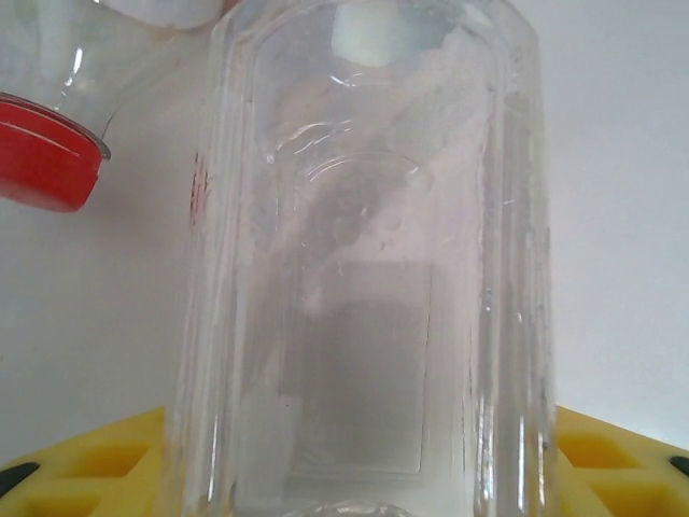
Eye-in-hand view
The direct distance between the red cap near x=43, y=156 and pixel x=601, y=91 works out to 18.1 centimetres.
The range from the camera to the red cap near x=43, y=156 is 9.5 centimetres.
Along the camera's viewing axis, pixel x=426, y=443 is 12.6 centimetres out.
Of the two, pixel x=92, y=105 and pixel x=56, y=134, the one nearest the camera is pixel x=56, y=134.
